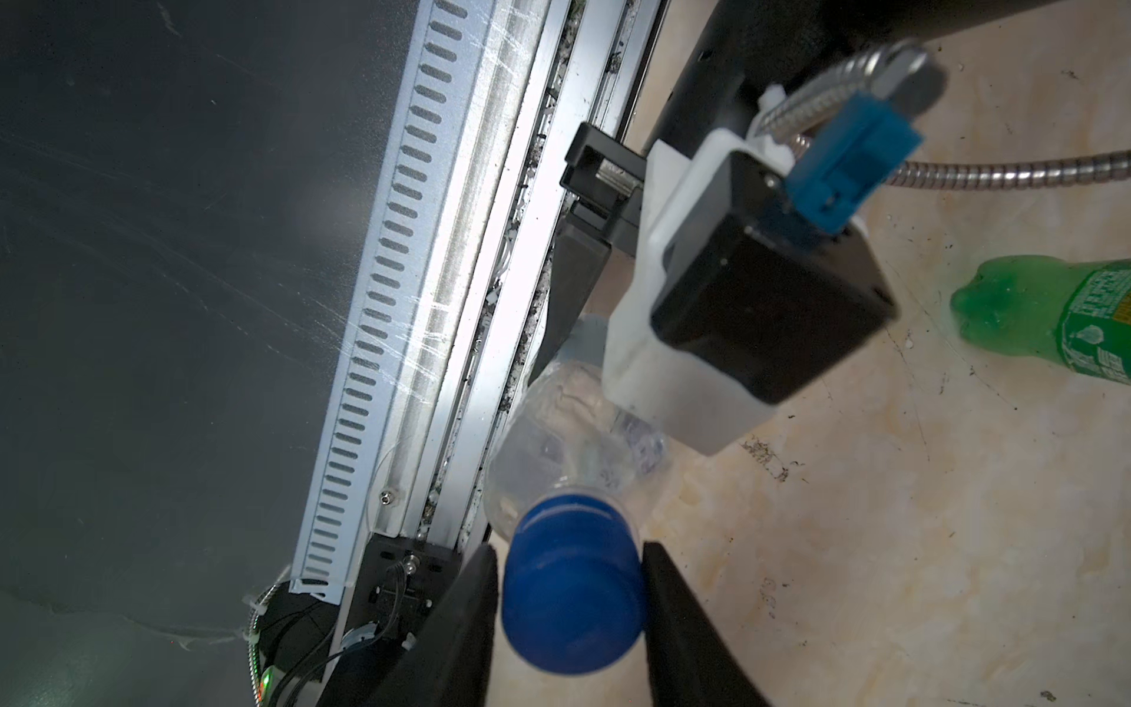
Estimate the blue cap's real width, not how big it looks in the image. Answer in inches. Leave out the unit.
1.2

From where this photo was taken, how far away is the blue cap in inches? Leave out the unit.
3.1

